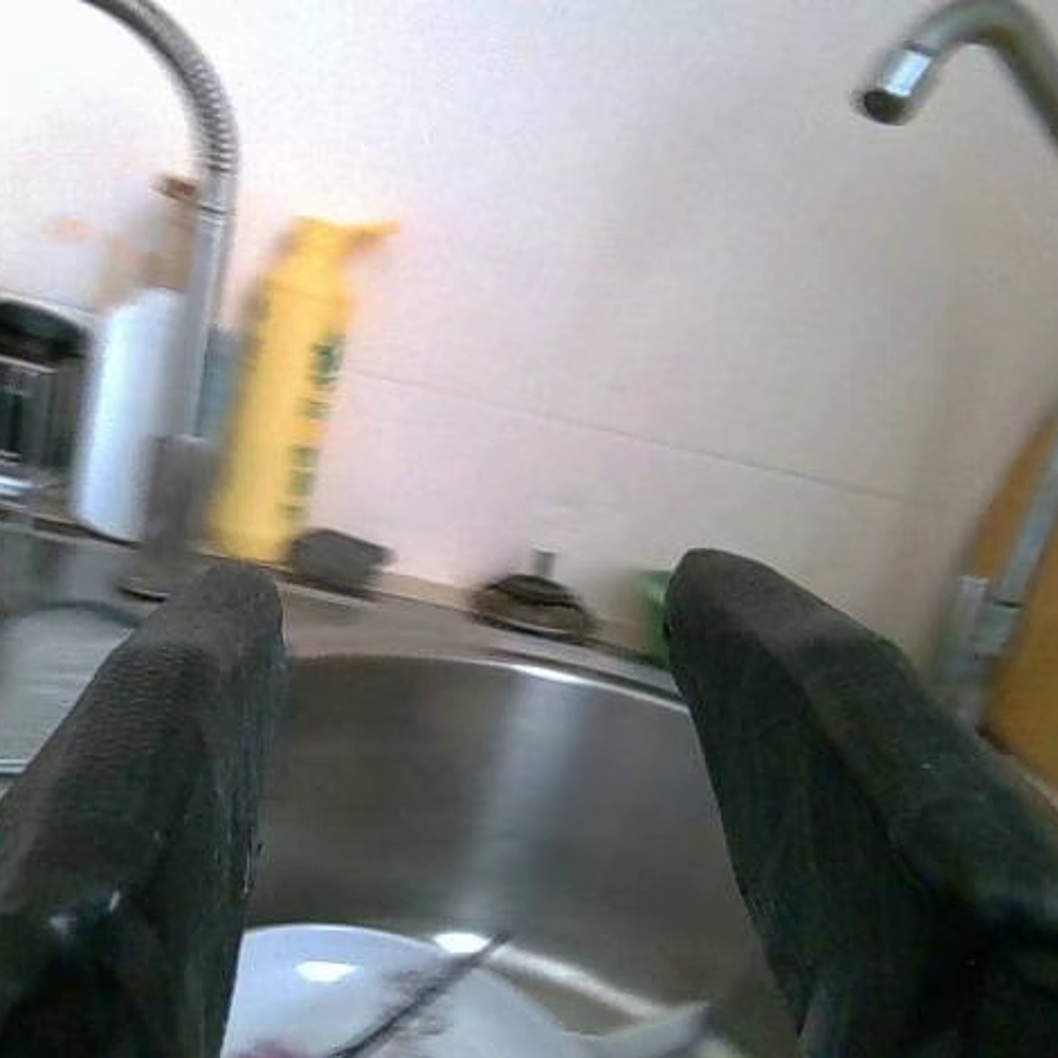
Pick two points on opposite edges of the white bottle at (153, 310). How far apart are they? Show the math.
Real span ≈ 18.8 cm
Opposite edges: (117, 539), (175, 179)
Span in pixels = sqrt((175 - 117)^2 + (539 - 179)^2) = 365 px
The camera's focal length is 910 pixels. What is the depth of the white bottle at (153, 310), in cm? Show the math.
Distance from the camera = focal length * real span / span in pixels = 910 * 18.8 / 365 = 46.9 cm
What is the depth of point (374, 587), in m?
0.533
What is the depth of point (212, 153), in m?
0.401
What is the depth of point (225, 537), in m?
0.505
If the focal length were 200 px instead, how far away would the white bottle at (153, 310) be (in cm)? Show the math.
Distance from the camera = focal length * real span / span in pixels = 200 * 18.8 / 365 = 10.3 cm
